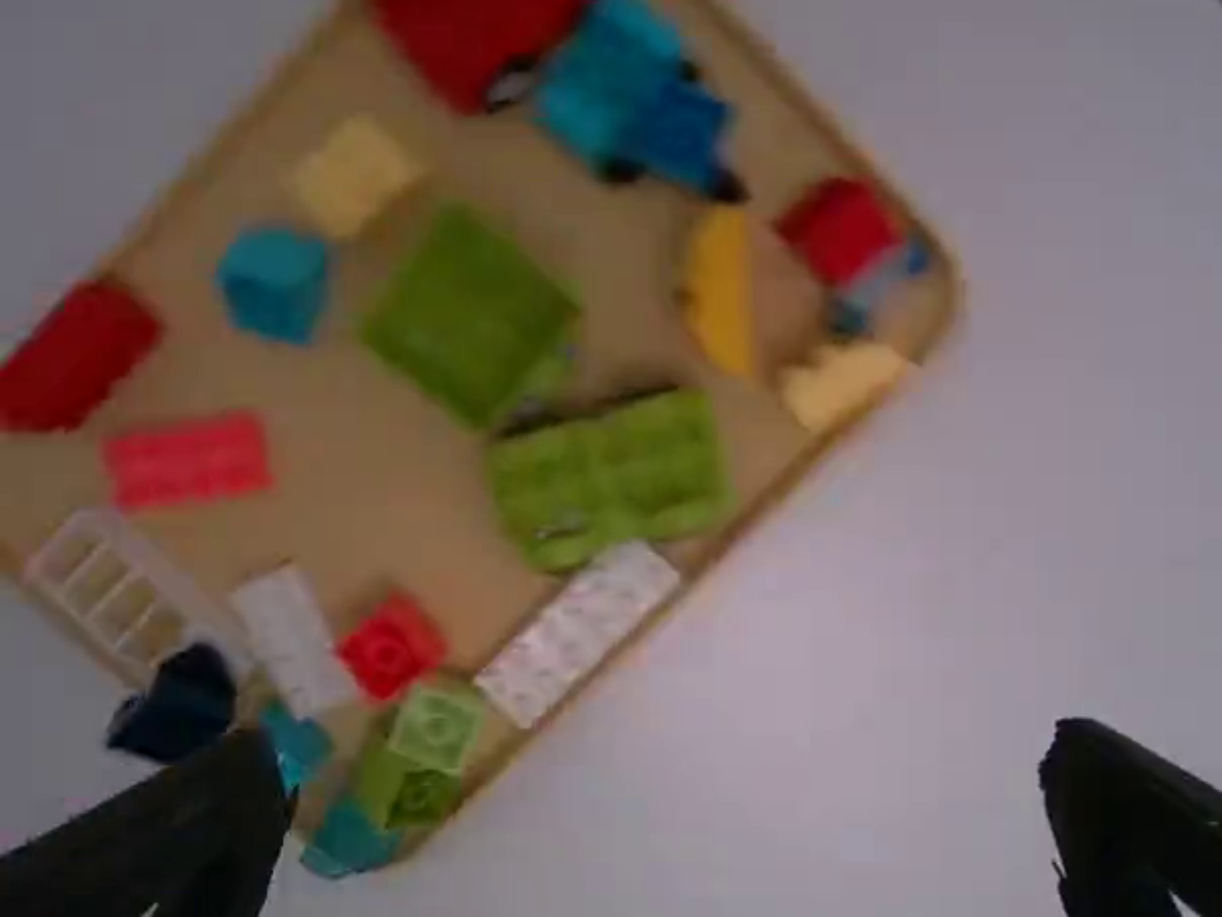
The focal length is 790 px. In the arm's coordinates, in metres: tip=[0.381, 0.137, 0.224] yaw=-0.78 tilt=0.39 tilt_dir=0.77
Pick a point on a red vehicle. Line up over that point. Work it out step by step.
Red vehicle: at (478, 43)
Going straight down, the gripper lands at: (661, 533)
Gap right in the image ≈ -0.067 m
Gap up in the image ≈ 0.186 m
Image right, in the arm's axes = (cos(yaw), sin(yaw)) = (cos(-0.78), sin(-0.78)) = (0.711, -0.703)
Image up, in the arm's axes = (-sin(yaw), cos(yaw)) = (0.703, 0.711)
Move = gap right × image right + gap up × image up = -0.067 × (0.711, -0.703) + 0.186 × (0.703, 0.711) = (0.083, 0.179) m
Goal = tip + move = (0.381, 0.137) + (0.083, 0.179) = (0.464, 0.316) m
Length of the move = √(0.083² + 0.179²) = 0.197 m
Already lined up (within 0.02 m)? 0.197 ≥ 0.02, so no
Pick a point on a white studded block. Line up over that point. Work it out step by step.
White studded block: at (276, 604)
Going straight down, the gripper lands at: (661, 533)
Gap right in the image ≈ -0.166 m
Gap up in the image ≈ -0.032 m
Image right, in the arm's axes = (cos(yaw), sin(yaw)) = (cos(-0.78), sin(-0.78)) = (0.711, -0.703)
Image up, in the arm's axes = (-sin(yaw), cos(yaw)) = (0.703, 0.711)
Move = gap right × image right + gap up × image up = -0.166 × (0.711, -0.703) + (-0.032) × (0.703, 0.711) = (-0.141, 0.094) m
Goal = tip + move = (0.381, 0.137) + (-0.141, 0.094) = (0.240, 0.231) m
Length of the move = √((-0.141)² + 0.094²) = 0.169 m
Already lined up (within 0.02 m)? 0.169 ≥ 0.02, so no
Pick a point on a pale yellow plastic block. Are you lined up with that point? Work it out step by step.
Pale yellow plastic block: at (357, 175)
Going straight down, the gripper lands at: (661, 533)
Gap right in the image ≈ -0.119 m
Gap up in the image ≈ 0.141 m
Image right, in the arm's axes = (cos(yaw), sin(yaw)) = (cos(-0.78), sin(-0.78)) = (0.711, -0.703)
Image up, in the arm's axes = (-sin(yaw), cos(yaw)) = (0.703, 0.711)
Move = gap right × image right + gap up × image up = -0.119 × (0.711, -0.703) + 0.141 × (0.703, 0.711) = (0.015, 0.184) m
Goal = tip + move = (0.381, 0.137) + (0.015, 0.184) = (0.396, 0.321) m
Length of the move = √(0.015² + 0.184²) = 0.185 m
Lined up (within 0.02 m)? 0.185 ≥ 0.02, so no
